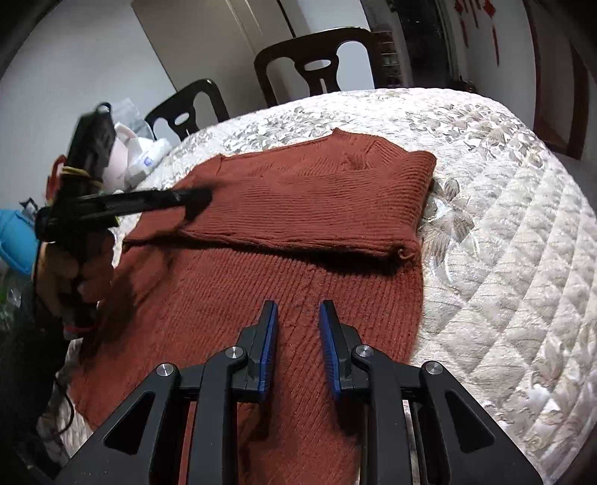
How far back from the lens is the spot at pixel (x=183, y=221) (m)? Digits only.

0.223

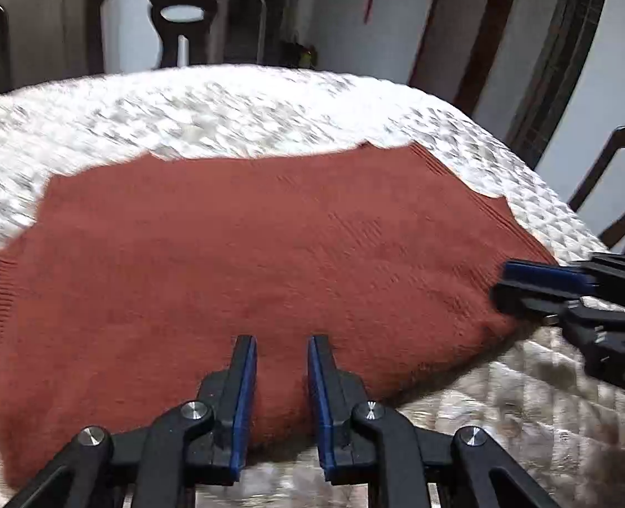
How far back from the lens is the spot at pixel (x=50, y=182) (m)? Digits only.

0.175

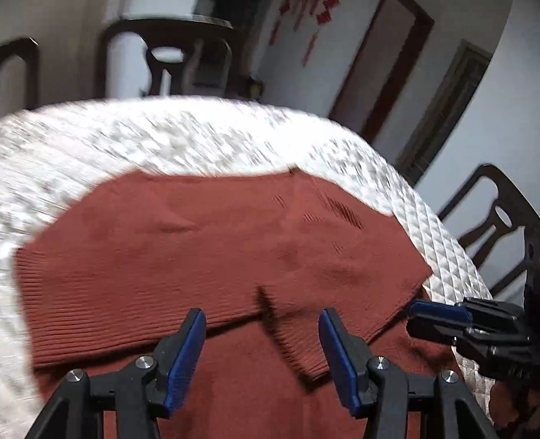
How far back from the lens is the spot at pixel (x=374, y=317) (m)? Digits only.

0.189

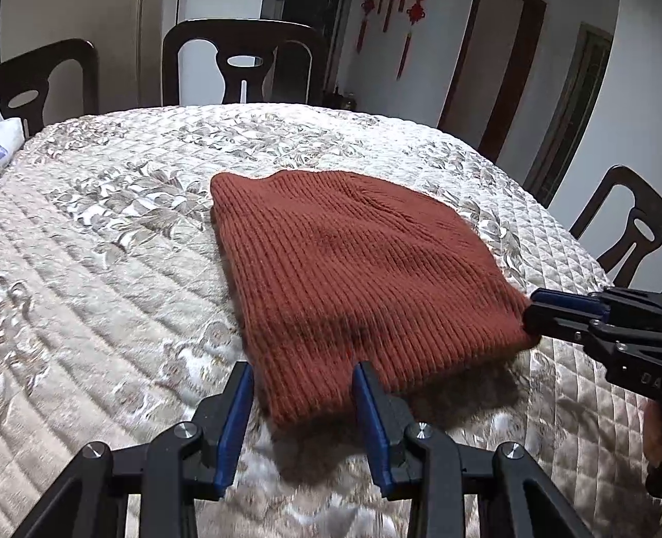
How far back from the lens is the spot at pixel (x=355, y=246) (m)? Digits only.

0.181

